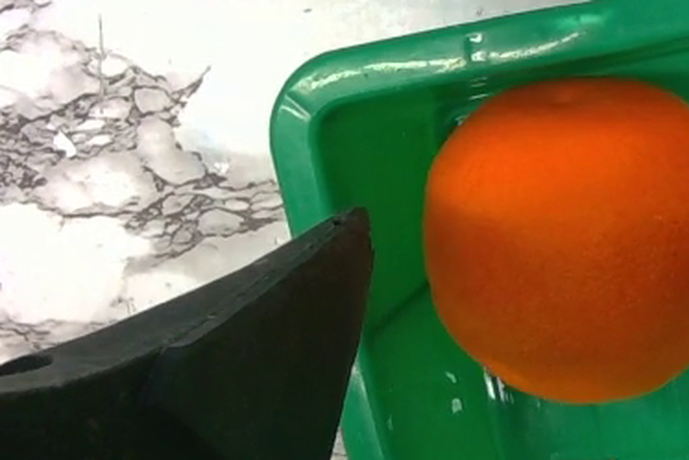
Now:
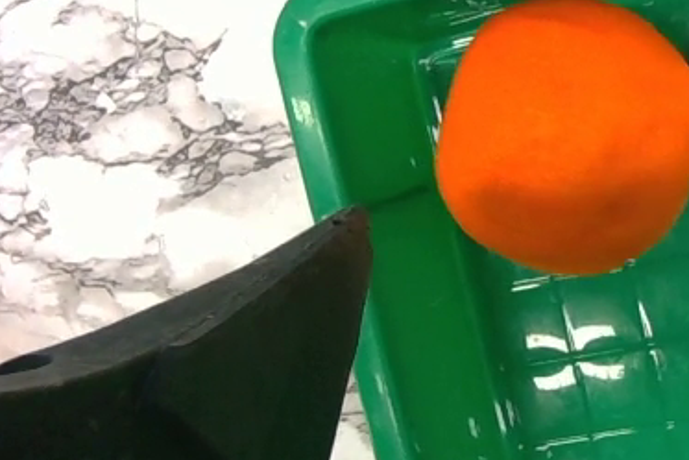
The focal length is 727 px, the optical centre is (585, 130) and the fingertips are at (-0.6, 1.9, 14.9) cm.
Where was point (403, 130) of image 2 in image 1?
[416, 211]
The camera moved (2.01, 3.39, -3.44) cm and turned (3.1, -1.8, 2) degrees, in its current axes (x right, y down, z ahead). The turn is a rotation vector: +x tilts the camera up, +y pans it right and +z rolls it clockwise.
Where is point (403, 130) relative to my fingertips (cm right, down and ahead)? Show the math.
Same point in image 1: (416, 211)
Lens distortion: small
With the camera's turn undone = (416, 211) rotated by (-3.1, 1.8, -2) degrees = (442, 256)
Disparity in y = 256 - 130 = 126 px
Pixels from centre = 256 - 130 = 126 px
Depth = (focal length * move down - pixels from centre * move ahead) / disparity = (727 * 3.39 - 126 * (-3.44)) / 126 = (2464.53 - (-433.44)) / 126 = 2897.97 / 126 = 23.0 cm
Right of the camera = (x - centre x) * depth / focal length = (403 - 585) * 23.0 / 727 = -5.8 cm
Down from the camera = (y - centre y) * depth / focal length = (130 - 130) * 23.0 / 727 = 0.0 cm
Offset = (right, down, depth) - fingertips = (-5.8, 0.0, 23.0) - (-0.6, 1.9, 14.9) = (-5.2, -1.9, 8.1) cm
Between the fingers? no
